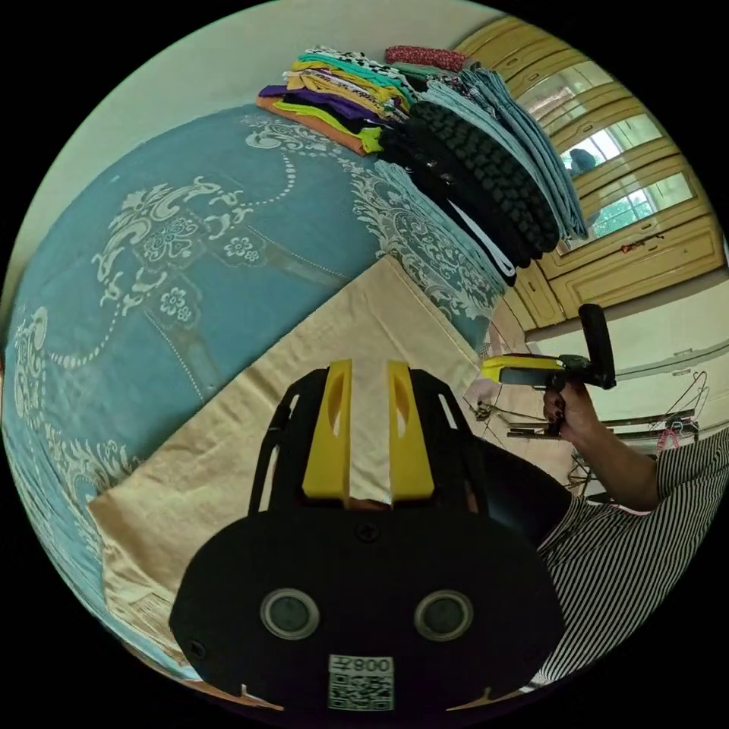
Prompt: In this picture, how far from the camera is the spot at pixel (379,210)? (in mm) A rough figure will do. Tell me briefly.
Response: Estimated at 382 millimeters.

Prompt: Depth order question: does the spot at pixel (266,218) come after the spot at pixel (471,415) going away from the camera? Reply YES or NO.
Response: NO.

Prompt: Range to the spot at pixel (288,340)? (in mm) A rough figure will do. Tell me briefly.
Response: 262 millimeters.

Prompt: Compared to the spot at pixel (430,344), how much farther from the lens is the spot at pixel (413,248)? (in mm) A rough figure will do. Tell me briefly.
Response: The spot at pixel (413,248) is farther by 53 millimeters.

